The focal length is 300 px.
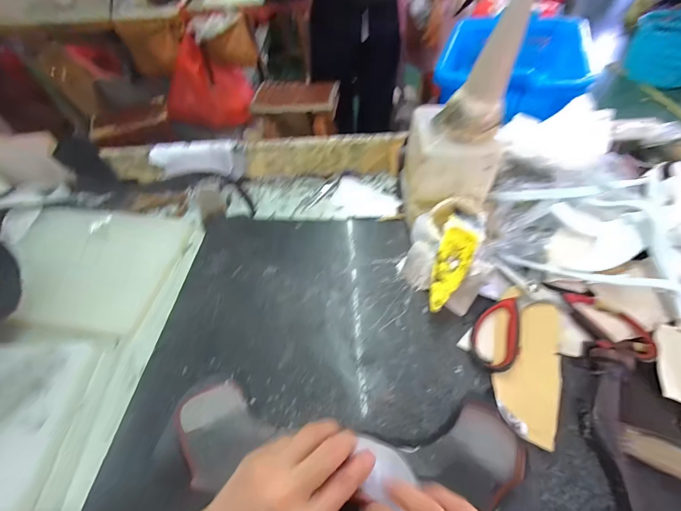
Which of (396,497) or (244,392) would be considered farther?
(244,392)

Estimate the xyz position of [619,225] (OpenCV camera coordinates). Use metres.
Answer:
(0.331, -0.035, 0.357)

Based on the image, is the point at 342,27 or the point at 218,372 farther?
the point at 342,27

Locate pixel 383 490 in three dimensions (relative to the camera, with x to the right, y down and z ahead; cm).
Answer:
(3.4, 18.2, 23.4)

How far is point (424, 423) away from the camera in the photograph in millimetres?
294

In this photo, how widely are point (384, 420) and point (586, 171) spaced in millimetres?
410

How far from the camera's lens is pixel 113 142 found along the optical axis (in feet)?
4.171

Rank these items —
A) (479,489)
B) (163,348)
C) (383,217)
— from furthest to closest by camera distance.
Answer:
1. (383,217)
2. (163,348)
3. (479,489)

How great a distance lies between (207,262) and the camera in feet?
1.394

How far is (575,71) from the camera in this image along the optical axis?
3.473ft

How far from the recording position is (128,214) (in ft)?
1.657

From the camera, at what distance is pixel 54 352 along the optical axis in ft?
1.148

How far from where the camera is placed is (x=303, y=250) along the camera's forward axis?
17.11 inches

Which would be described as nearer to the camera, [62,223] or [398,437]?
[398,437]

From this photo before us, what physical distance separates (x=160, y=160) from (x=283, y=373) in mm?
433

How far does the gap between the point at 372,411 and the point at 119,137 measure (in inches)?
59.83

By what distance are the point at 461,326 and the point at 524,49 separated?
1209 mm

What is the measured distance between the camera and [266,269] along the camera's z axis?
417 millimetres

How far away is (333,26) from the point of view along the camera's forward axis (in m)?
1.189

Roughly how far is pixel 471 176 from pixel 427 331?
0.661 feet

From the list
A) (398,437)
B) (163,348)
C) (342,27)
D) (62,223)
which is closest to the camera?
(398,437)

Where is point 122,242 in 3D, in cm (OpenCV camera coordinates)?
(-34.8, -2.0, 48.3)

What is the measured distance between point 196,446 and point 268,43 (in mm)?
2805
